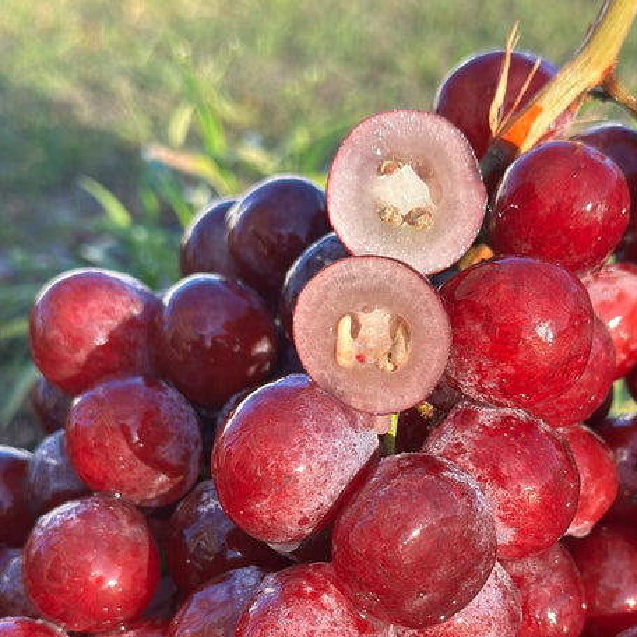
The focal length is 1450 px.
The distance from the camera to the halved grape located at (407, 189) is 21.3 cm.
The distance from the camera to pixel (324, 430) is 20.1 cm.
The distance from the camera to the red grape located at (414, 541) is 19.5 cm.
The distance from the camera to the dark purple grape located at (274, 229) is 25.7 cm.
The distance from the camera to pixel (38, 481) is 25.3 cm.
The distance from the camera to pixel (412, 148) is 21.4 cm.
